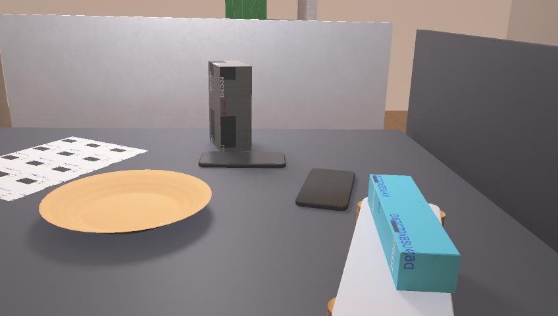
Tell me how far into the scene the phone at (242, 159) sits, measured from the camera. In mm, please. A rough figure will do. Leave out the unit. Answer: 876
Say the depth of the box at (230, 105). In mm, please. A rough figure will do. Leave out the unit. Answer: 920
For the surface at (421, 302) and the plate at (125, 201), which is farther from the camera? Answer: plate at (125, 201)
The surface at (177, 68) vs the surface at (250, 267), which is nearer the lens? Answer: surface at (250, 267)
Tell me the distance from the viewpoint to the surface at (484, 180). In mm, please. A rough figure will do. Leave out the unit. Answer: 791
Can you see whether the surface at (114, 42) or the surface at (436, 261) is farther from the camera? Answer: surface at (114, 42)
